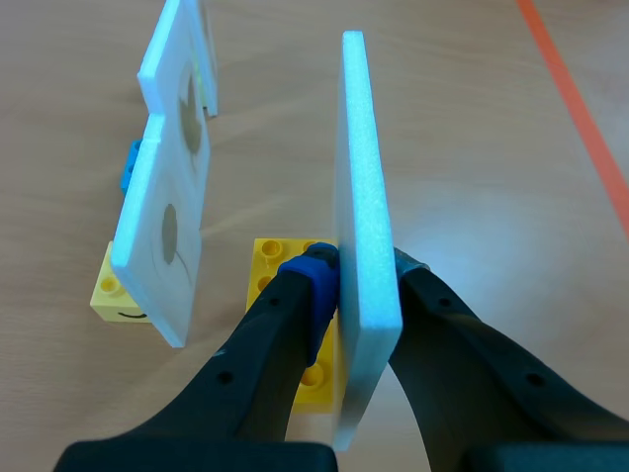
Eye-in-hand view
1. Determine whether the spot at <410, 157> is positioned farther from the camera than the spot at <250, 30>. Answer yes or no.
no
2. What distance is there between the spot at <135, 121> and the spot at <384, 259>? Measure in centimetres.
Just about 22.8 cm.
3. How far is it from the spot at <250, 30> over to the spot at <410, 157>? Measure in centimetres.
17.0 cm
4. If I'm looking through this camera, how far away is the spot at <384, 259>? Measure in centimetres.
It's roughly 7.1 cm from the lens.
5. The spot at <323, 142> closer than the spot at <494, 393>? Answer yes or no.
no
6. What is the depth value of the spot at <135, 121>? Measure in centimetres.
24.6 cm.
